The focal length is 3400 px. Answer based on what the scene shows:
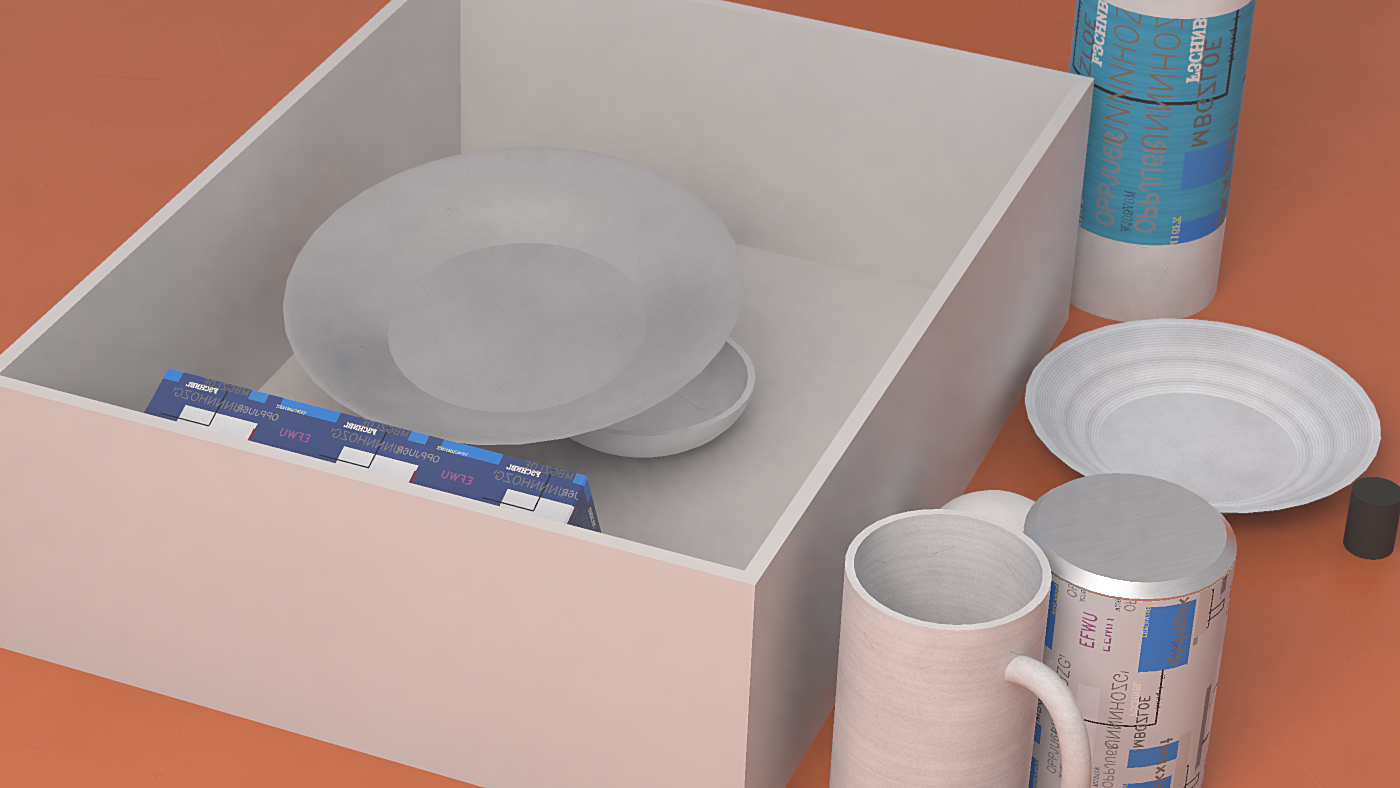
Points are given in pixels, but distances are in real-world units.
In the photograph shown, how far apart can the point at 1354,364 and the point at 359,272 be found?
439 millimetres

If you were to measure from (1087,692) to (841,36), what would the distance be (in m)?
0.398

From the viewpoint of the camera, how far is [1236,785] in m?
1.239

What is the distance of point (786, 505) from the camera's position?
137.5 centimetres

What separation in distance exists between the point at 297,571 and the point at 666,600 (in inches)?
5.65

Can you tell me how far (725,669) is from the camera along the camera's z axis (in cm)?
115.3

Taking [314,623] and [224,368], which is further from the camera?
[224,368]

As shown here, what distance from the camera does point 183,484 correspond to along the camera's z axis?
120.5cm

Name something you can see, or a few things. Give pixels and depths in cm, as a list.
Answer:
- plate (1205, 412): 144.1 cm
- can (1133, 625): 116.0 cm

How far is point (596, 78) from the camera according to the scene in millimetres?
1532

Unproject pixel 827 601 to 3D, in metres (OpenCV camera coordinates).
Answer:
(0.046, 0.075, 1.225)

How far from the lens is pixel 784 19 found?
1.481 meters

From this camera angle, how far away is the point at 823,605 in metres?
1.221

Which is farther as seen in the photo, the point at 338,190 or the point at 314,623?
the point at 338,190

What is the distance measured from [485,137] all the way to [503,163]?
163mm

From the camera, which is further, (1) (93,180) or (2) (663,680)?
(1) (93,180)

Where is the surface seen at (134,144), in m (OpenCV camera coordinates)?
(-0.268, -0.118, 1.613)

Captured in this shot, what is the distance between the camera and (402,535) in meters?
1.178
